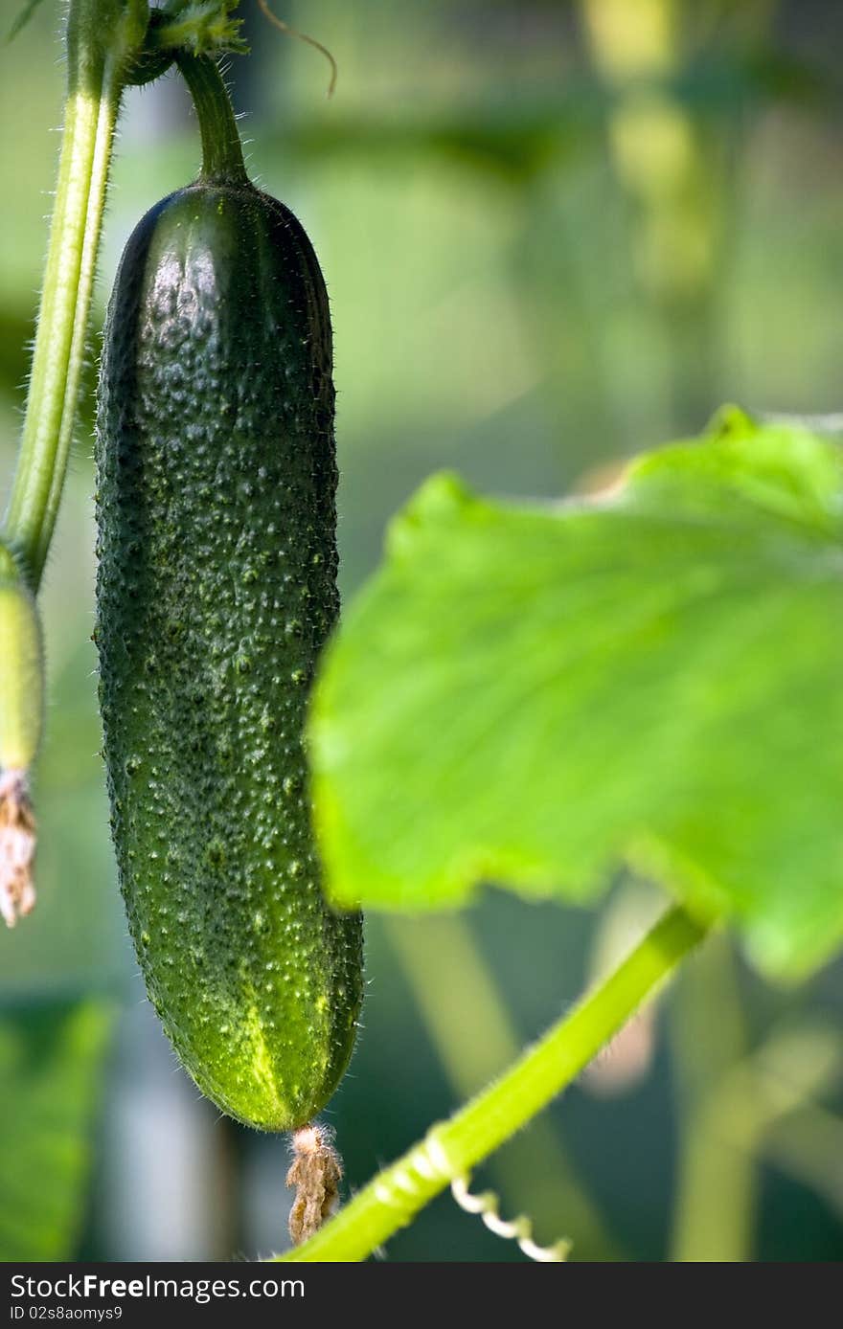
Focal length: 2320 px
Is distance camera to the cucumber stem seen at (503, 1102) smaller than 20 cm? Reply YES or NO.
NO

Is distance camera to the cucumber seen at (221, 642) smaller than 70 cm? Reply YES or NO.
YES

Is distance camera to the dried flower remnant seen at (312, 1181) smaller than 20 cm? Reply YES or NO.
NO

